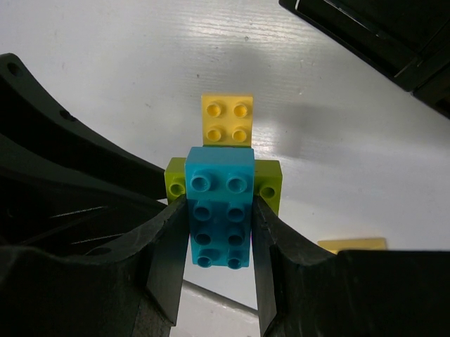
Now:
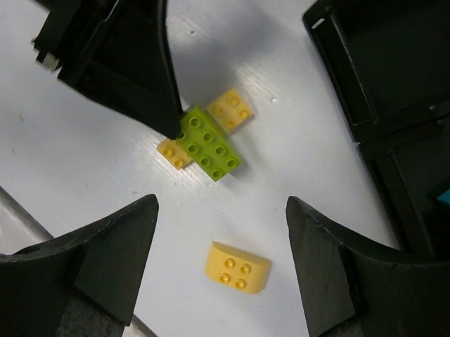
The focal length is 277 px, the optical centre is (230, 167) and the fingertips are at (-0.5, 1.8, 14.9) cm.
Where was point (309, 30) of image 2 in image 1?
[293, 12]
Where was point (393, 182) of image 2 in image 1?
out of view
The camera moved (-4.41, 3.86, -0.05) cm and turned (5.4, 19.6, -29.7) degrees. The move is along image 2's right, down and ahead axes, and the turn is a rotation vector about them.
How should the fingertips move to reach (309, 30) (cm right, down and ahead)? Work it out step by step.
In image 1: (293, 12)
Lens distortion: small
Without the rotation = (293, 12) rotated by (-5.4, -19.6, 29.7) degrees = (256, 75)
Parallax in x = 256 - 309 = -53 px
Pixels from centre = 256 - 230 = 26 px
Depth = (focal length × move right - pixels from centre × move ahead) / parallax = (277 × (-4.41) - 26 × (-0.05)) / (-53) = (-1221.57 - (-1.3)) / (-53) = -1220.27 / (-53) = 23.0 cm
Right of the camera = (x - centre x) × depth / focal length = (309 - 230) × 23.0 / 277 = 6.6 cm
Down from the camera = (y - centre y) × depth / focal length = (30 - 167) × 23.0 / 277 = -11.4 cm
From the fingertips = (right, down, depth) - fingertips = (6.6, -11.4, 23.0) - (-0.5, 1.8, 14.9) = (7.1, -13.2, 8.1) cm
Would closing now pinch that exact spot? no
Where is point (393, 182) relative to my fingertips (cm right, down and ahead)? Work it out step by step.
In image 1: out of view, so can't triangulate
Estimated depth ≈ 22.0 cm
Right of the camera ≈ 13.1 cm
Down from the camera ≈ 1.2 cm
From the fingertips = (right, down, depth) - fingertips = (13.1, 1.2, 22.0) - (-0.5, 1.8, 14.9) = (13.6, -0.6, 7.1) cm
Would closing now pinch that exact spot? no
